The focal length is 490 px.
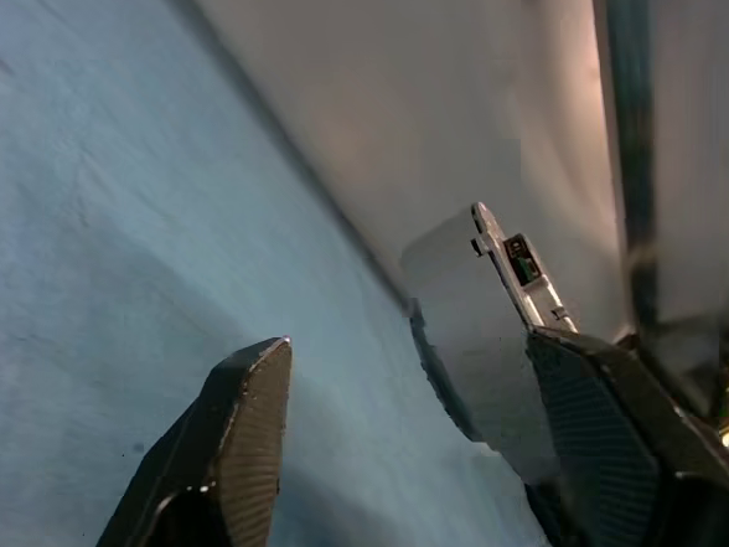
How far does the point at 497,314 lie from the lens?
0.12 m

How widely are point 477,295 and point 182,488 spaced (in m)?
0.08

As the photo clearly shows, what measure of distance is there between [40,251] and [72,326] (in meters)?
0.02

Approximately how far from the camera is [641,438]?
0.07m

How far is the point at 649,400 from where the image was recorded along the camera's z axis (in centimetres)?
7.1

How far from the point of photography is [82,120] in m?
0.18

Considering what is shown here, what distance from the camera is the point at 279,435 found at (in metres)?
0.10

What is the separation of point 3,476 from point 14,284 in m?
0.05

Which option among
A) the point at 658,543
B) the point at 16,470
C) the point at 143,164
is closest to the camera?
the point at 658,543

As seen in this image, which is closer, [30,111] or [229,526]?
[229,526]

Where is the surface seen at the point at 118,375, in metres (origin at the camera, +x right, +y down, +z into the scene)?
(-0.068, 0.028, 0.134)

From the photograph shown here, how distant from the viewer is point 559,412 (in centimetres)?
9.3

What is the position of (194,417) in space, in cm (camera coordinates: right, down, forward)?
(-2.6, 2.2, 7.5)

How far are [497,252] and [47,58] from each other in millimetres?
176

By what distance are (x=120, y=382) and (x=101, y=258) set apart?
0.04 meters

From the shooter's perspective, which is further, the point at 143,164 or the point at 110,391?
the point at 143,164

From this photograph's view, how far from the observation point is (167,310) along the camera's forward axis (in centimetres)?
16.9

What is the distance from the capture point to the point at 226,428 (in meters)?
0.07

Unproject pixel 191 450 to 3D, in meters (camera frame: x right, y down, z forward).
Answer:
(-0.025, 0.025, 0.069)

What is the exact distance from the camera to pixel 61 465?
0.343 feet

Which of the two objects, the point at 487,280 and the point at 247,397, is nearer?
the point at 247,397

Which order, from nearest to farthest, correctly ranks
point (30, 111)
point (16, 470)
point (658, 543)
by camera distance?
point (658, 543), point (16, 470), point (30, 111)

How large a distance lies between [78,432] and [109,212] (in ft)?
0.27
